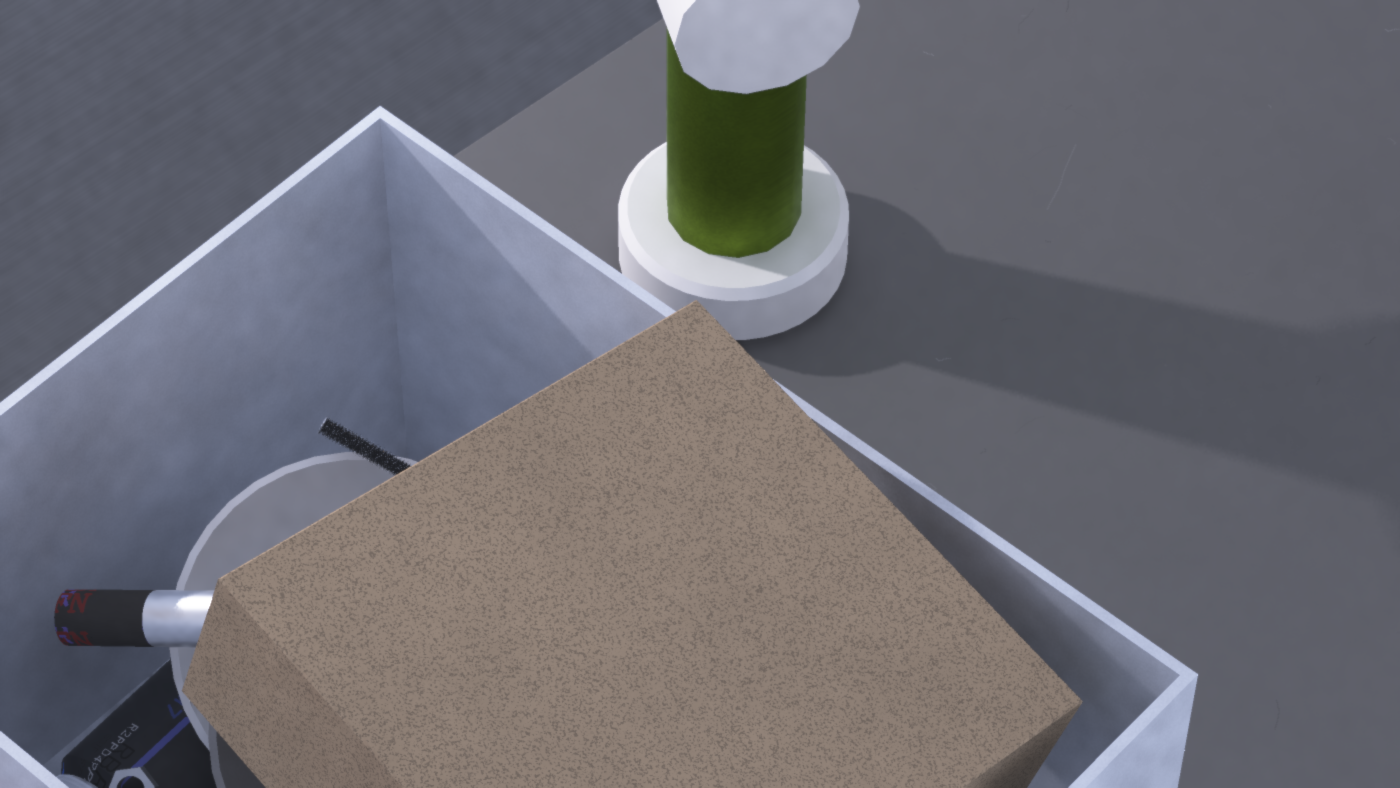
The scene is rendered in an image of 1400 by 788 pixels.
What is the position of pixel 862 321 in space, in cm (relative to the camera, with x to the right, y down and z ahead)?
(7.2, -3.2, 181.2)

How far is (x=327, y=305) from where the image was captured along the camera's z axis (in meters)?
1.64

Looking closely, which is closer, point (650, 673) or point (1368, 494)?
point (650, 673)

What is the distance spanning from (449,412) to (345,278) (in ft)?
0.31

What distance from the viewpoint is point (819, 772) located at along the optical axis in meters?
1.37

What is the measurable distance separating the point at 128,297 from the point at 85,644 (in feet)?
2.75

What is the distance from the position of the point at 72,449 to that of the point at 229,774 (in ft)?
0.48

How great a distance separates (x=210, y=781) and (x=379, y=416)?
22.2cm

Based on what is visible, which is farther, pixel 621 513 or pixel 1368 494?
pixel 1368 494

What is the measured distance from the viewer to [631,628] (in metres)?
1.39

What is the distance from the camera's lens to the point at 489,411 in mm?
1677

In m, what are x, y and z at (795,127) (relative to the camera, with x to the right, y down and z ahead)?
(0.041, -0.114, 1.743)

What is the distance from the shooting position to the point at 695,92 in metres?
1.71

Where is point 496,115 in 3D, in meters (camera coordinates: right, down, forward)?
(-0.124, -0.169, 2.489)

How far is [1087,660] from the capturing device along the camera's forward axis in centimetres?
146.7

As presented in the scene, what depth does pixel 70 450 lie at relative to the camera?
1547 millimetres

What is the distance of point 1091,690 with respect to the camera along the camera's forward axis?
4.847ft

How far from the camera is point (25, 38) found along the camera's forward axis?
213.0cm

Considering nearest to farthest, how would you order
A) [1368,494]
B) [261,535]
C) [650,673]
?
1. [650,673]
2. [261,535]
3. [1368,494]

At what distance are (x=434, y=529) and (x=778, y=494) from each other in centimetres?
12.8

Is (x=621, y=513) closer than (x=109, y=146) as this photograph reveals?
Yes

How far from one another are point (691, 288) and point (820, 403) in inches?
2.96

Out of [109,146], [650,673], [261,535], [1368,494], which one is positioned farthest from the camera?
[109,146]
